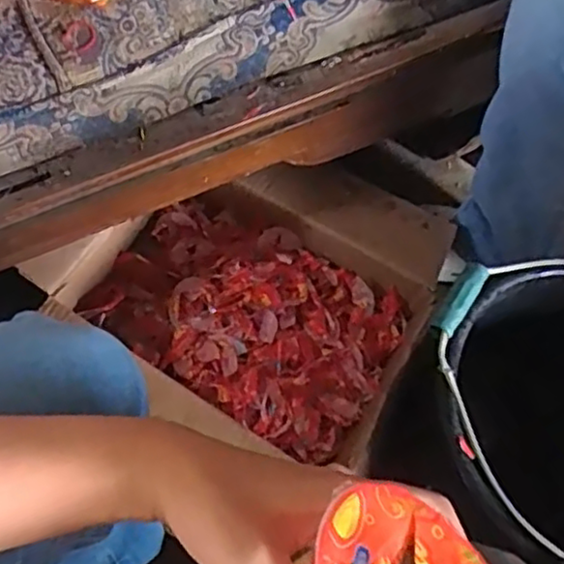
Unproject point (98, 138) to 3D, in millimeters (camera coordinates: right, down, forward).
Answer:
(-164, -128, 546)

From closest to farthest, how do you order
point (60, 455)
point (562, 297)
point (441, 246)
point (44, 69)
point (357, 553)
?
point (357, 553)
point (60, 455)
point (44, 69)
point (562, 297)
point (441, 246)

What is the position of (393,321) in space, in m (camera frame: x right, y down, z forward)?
(0.121, 0.041, 0.769)

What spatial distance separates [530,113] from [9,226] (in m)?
0.486

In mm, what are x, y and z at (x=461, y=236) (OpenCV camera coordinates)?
(217, -61, 843)

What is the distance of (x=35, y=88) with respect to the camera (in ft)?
1.664

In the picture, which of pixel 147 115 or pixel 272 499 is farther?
pixel 147 115

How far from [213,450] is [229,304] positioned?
447 mm

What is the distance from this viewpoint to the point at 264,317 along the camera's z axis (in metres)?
0.704

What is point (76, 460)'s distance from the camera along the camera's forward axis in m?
0.267

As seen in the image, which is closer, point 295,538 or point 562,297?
point 295,538

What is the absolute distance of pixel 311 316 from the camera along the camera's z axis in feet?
2.347

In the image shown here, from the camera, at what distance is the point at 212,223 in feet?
2.658

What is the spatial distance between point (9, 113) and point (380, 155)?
52.7 centimetres

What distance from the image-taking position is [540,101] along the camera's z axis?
607 mm

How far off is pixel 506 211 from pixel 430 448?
29.4 cm

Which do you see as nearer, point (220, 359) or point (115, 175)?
point (115, 175)

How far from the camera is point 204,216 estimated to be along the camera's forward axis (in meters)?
0.821

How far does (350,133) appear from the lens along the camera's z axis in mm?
702

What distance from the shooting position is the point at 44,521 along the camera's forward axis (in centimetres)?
26.9

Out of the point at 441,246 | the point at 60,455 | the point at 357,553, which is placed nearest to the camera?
the point at 357,553

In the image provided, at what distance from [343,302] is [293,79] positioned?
0.881 ft
